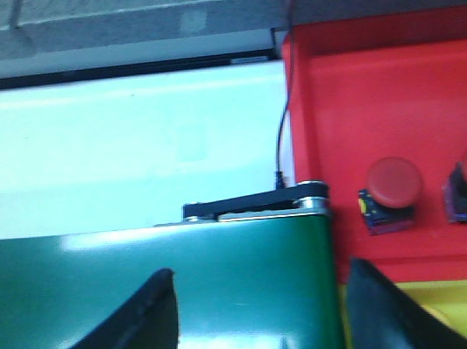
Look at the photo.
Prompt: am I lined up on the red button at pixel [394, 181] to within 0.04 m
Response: No.

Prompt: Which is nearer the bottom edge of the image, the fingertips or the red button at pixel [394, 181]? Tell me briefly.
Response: The fingertips are closer to the bottom edge than the red button at pixel [394, 181].

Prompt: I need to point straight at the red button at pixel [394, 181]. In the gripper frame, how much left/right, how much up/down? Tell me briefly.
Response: You'd move 0.091 m right and 0.035 m down.

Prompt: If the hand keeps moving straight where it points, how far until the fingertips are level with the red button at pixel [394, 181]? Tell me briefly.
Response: 0.182 m along the approach axis.

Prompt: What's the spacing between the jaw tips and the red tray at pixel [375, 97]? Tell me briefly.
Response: Around 0.337 m, I'd say.

